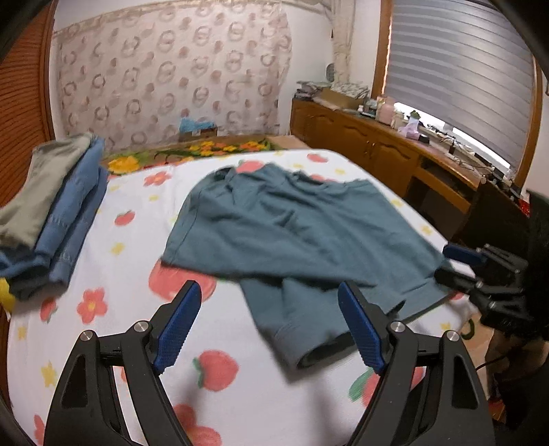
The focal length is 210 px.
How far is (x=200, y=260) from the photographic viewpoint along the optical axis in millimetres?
200

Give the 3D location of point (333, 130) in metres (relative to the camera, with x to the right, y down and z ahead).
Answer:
(0.542, -0.856, 1.586)

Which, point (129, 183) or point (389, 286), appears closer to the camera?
point (389, 286)

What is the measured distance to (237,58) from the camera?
141.9cm

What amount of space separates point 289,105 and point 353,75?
75.3 centimetres

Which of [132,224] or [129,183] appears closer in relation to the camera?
[132,224]

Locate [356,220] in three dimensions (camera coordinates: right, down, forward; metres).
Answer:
(0.117, -0.016, 0.267)

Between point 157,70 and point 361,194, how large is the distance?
6.256ft

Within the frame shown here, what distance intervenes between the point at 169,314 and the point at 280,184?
274 millimetres

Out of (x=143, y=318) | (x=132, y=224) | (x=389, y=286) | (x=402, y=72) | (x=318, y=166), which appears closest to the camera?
(x=143, y=318)

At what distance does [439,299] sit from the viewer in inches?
6.97

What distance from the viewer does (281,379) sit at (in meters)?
0.131

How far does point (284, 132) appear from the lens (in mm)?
2097

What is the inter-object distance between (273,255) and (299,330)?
84 millimetres

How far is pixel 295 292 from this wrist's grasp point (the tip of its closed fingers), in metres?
0.057

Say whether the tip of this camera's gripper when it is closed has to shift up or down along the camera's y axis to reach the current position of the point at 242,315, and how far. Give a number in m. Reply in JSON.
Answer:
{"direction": "down", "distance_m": 0.036}

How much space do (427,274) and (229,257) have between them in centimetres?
23.6

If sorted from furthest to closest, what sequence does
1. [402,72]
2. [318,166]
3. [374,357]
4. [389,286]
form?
[402,72]
[318,166]
[389,286]
[374,357]

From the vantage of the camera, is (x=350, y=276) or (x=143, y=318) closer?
(x=143, y=318)

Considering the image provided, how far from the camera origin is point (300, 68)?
5.503ft

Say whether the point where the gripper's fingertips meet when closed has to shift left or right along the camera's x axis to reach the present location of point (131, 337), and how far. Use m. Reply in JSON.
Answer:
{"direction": "left", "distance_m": 0.053}

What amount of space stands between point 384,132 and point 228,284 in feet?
4.829

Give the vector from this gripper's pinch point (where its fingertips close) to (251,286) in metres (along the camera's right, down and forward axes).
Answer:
(-0.015, 0.014, 0.058)

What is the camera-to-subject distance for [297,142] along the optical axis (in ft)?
4.609

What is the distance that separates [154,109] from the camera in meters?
1.434

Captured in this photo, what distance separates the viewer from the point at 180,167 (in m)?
0.363

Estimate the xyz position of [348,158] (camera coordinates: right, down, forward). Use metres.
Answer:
(0.631, -0.588, 1.542)
